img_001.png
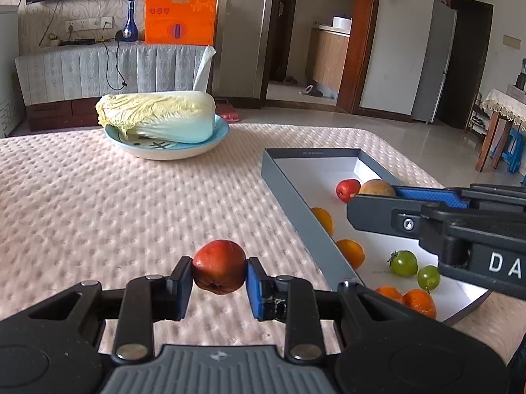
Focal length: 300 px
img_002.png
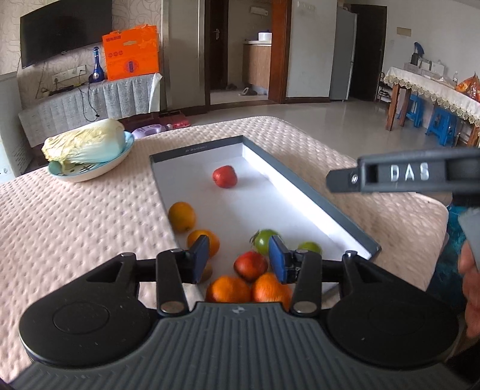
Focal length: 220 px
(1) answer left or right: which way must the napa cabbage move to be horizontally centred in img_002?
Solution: right
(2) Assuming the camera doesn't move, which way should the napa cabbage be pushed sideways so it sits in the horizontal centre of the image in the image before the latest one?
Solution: right
